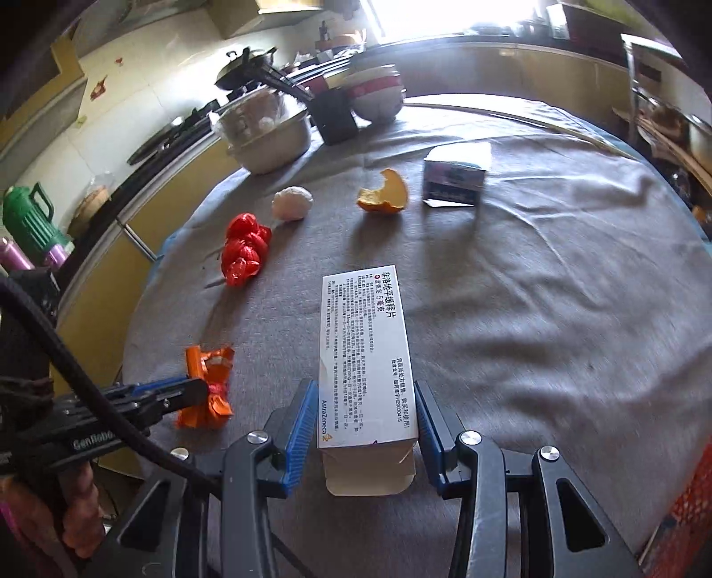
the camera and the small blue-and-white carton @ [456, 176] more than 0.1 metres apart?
Yes.

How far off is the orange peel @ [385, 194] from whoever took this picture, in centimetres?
Approximately 24.0 centimetres.

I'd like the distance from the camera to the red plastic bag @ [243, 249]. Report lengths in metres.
Approximately 0.243 metres.

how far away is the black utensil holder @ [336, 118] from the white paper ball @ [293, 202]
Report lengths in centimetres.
Approximately 26.3 centimetres.

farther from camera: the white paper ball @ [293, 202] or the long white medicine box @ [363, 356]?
The white paper ball.

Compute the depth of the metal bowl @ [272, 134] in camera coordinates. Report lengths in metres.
Approximately 0.382 metres.

